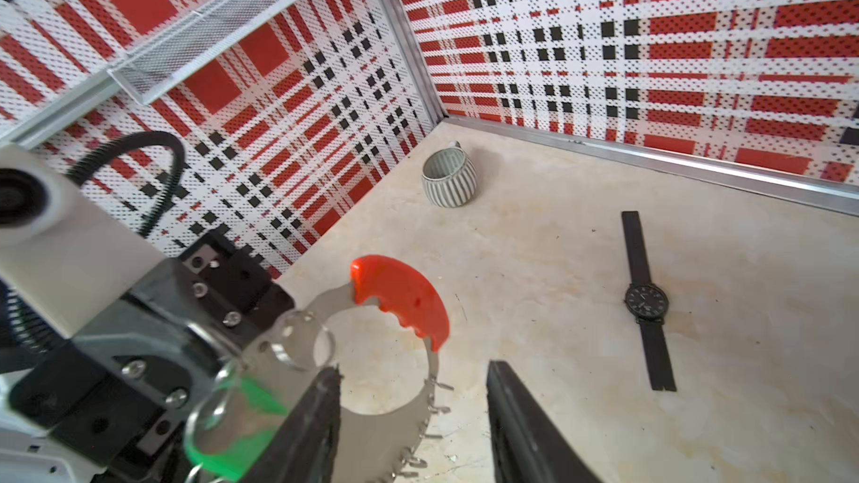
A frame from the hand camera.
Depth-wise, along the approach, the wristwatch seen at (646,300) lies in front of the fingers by twenty-two centimetres.
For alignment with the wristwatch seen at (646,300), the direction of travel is right.
